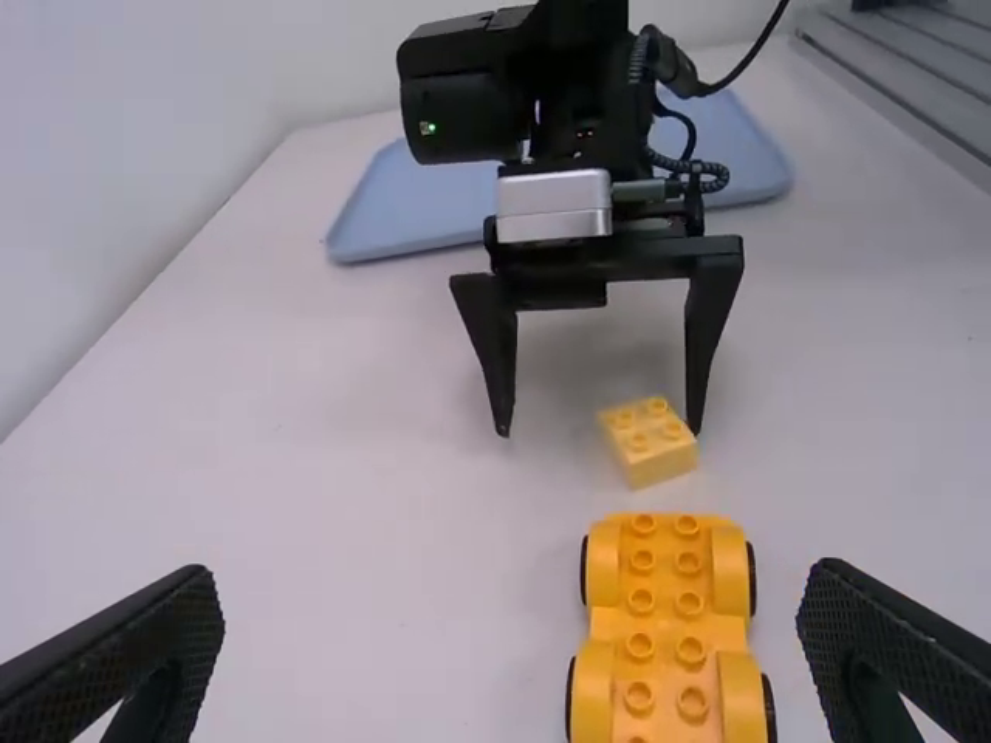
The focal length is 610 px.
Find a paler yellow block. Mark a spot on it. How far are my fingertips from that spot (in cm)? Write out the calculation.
Where the fingertips would meet: pixel (511, 596), depth: about 9.5 cm
Paler yellow block: pixel (652, 441), depth: about 27.0 cm
Ahead = object depth - fingertip depth = 27.0 - 9.5 = 17.5 cm
Right of the fingertips: about 6.4 cm
Down from the fingertips: about -0.6 cm
Distance = sqrt(ahead^2 + right^2 + down^2) = sqrt(17.5^2 + 6.4^2 + (-0.6)^2) = 18.6 cm
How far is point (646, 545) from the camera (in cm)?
22.9
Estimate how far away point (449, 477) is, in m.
0.302
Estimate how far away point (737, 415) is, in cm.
29.8
